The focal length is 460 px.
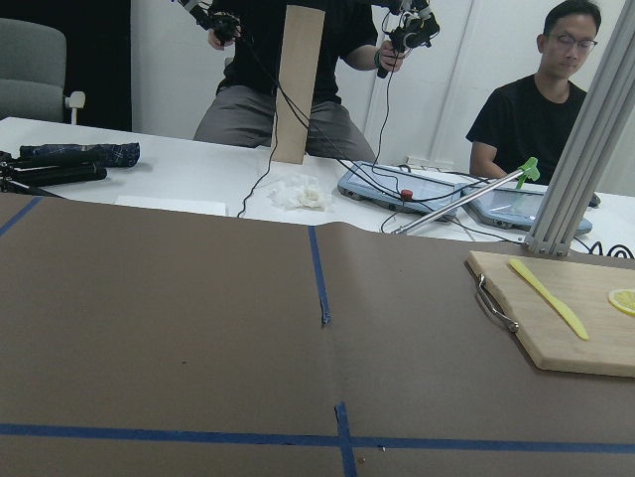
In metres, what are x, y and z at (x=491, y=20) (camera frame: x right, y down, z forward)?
(0.906, -1.151, 2.404)

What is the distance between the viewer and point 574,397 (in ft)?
1.549

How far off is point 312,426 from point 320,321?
146mm

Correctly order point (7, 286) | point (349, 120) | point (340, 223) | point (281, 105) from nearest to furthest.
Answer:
point (7, 286) < point (340, 223) < point (281, 105) < point (349, 120)

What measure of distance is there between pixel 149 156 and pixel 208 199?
28.3 centimetres

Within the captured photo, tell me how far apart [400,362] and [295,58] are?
3.050ft

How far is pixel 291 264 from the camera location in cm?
61.7

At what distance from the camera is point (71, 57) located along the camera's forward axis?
2130 mm

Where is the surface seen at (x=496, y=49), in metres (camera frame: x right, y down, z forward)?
(0.961, -1.032, 2.479)

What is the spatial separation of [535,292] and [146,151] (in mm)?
986

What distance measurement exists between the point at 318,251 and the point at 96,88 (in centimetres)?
202.7

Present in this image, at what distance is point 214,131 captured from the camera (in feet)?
4.598

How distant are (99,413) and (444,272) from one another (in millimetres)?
473

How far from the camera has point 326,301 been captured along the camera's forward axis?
554 millimetres

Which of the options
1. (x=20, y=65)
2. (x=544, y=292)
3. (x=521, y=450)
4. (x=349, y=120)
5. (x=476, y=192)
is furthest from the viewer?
(x=20, y=65)

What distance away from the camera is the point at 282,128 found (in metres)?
1.252

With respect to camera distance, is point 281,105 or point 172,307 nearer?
point 172,307

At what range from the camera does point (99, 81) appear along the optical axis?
220.3 centimetres

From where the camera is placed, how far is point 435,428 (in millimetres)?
409

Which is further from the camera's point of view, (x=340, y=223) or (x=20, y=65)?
(x=20, y=65)

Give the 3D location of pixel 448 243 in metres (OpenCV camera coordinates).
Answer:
(0.212, 0.005, 0.749)

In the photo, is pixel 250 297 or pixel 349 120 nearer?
pixel 250 297

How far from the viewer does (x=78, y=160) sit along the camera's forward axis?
959 millimetres
